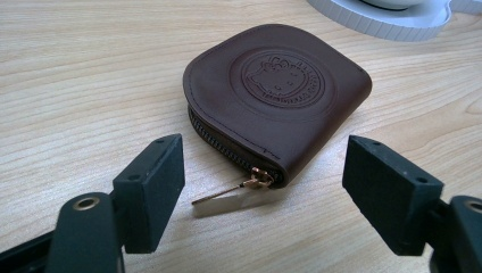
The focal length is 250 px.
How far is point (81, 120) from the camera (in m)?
0.138
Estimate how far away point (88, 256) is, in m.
0.047
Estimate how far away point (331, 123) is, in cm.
13.2
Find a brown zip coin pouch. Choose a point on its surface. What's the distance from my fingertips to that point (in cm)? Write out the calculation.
Where the fingertips would meet: at (262, 153), depth ≈ 11.4 cm
Brown zip coin pouch: at (275, 88), depth ≈ 13.8 cm
Ahead = object depth − fingertip depth = 13.8 − 11.4 = 2.4 cm
Right of the fingertips ≈ 1.0 cm
Down from the fingertips ≈ -3.5 cm
Straight-line distance = √(ahead² + right² + down²) = √(2.4² + 1.0² + (-3.5)²) = 4.4 cm
